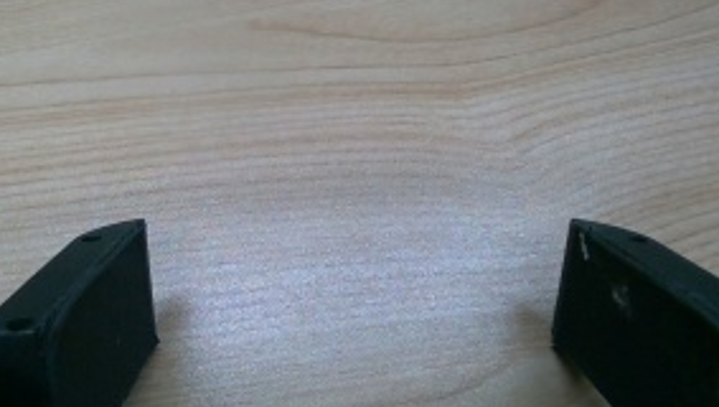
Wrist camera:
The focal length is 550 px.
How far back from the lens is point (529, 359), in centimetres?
Looks like 10.4cm.
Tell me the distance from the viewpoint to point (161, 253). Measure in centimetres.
It's about 10.8cm away.
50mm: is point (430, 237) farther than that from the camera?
Yes
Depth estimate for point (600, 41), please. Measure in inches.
Its depth is about 5.9in.
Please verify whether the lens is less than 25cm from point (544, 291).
Yes
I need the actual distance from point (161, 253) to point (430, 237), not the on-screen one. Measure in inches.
Just about 2.2in.
